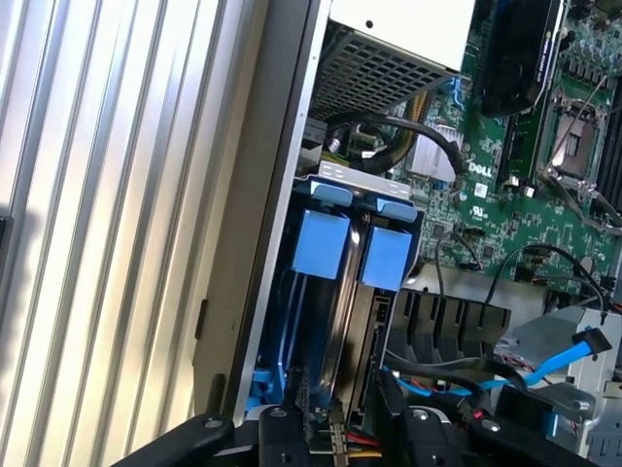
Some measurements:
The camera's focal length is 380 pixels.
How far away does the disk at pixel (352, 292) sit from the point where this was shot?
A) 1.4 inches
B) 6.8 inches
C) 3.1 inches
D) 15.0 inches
B
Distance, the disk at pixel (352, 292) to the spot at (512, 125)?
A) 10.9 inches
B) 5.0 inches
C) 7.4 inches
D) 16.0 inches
A
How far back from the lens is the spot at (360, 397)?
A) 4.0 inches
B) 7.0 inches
B
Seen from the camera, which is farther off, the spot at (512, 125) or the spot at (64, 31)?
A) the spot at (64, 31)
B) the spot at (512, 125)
B
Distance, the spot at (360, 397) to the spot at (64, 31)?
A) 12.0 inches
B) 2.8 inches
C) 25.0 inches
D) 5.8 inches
A
